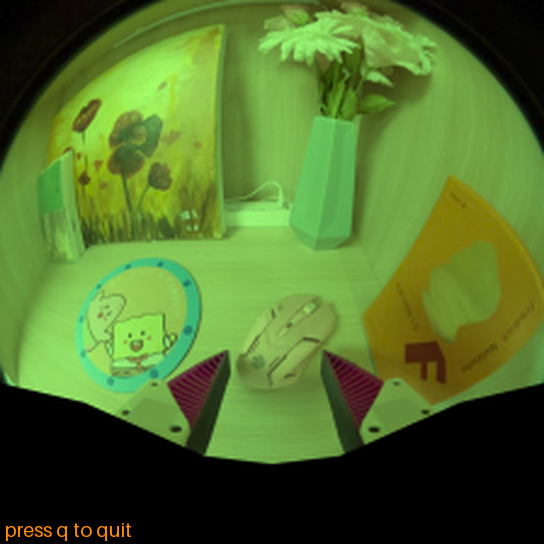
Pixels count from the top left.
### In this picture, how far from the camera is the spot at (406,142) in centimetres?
Around 18.2 cm

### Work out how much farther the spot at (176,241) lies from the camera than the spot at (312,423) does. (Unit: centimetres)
Around 18.1 cm

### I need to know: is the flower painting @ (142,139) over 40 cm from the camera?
No

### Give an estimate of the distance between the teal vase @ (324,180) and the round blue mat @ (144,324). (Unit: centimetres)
Around 28.6 cm

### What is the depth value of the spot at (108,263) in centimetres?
Around 30.0 cm

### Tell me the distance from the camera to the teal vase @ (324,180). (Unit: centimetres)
Around 24.1 cm

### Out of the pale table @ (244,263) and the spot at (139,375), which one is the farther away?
The pale table @ (244,263)

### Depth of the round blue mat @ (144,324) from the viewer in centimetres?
Around 22.4 cm

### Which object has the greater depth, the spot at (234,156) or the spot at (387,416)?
The spot at (234,156)

